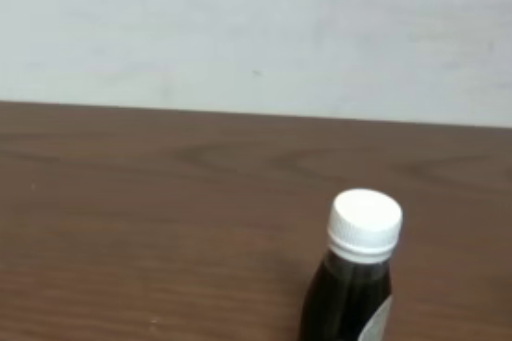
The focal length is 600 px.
In a NumPy image array indexed as img[row, col] with row 0 at the top, is the row index of the white cap at [366, 214] larger than that of the bottle at [349, 297]? Answer in JSON.
=> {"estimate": "no"}
Scanning upward from the bottom edge of the image, which of the bottle at [349, 297] or the white cap at [366, 214] do you hit first? Answer in JSON.
=> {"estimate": "the bottle"}
